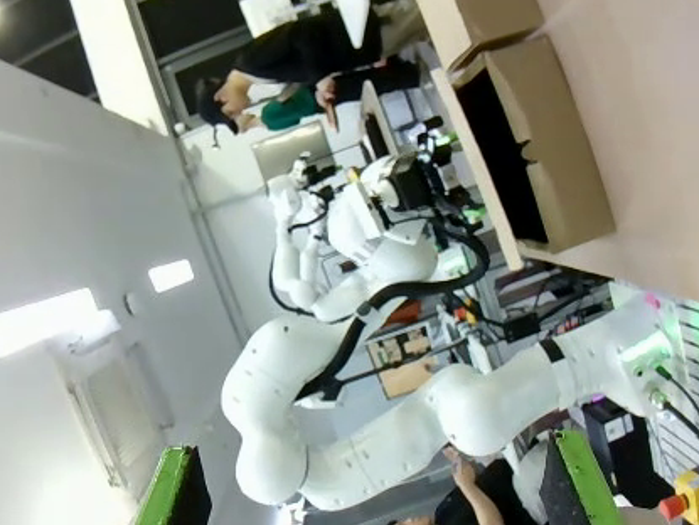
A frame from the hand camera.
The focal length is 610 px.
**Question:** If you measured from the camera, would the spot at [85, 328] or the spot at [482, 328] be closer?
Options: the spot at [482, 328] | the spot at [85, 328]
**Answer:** the spot at [482, 328]

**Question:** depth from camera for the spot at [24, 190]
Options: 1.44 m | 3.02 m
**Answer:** 3.02 m

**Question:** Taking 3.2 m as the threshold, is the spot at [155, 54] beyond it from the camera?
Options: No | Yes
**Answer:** Yes

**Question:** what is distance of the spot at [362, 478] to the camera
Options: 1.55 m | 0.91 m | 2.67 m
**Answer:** 0.91 m

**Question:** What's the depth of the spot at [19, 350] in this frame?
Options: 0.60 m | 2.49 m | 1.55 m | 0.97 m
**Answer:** 2.49 m

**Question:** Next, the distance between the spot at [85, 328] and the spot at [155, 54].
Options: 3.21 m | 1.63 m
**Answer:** 3.21 m

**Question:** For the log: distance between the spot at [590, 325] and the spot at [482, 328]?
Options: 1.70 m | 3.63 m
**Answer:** 1.70 m

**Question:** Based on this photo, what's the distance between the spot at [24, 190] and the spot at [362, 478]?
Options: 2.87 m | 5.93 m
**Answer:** 2.87 m

